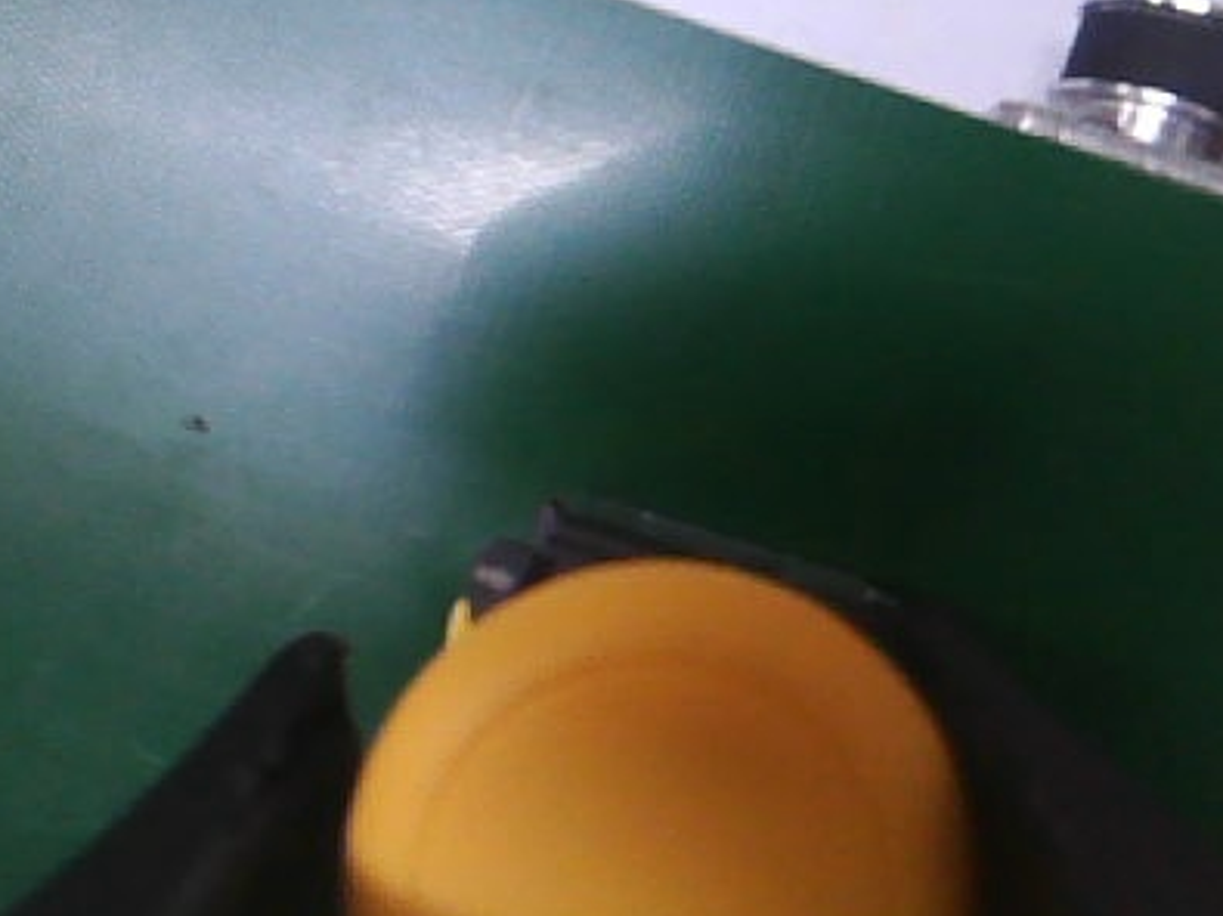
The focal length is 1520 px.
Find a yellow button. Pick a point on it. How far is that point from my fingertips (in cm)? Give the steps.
Where the fingertips would meet: pixel (636, 741), depth ≈ 11.7 cm
Yellow button: pixel (657, 852), depth ≈ 8.0 cm
Forward = object depth - fingertip depth = 8.0 - 11.7 = -3.7 cm
Right of the fingertips ≈ 0.0 cm
Down from the fingertips ≈ -0.4 cm
Total distance = sqrt(forward^2 + right^2 + down^2) = sqrt((-3.7)^2 + 0.0^2 + (-0.4)^2) = 3.7 cm
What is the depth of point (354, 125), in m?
0.164
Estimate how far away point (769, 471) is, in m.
0.163
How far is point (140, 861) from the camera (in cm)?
8.2
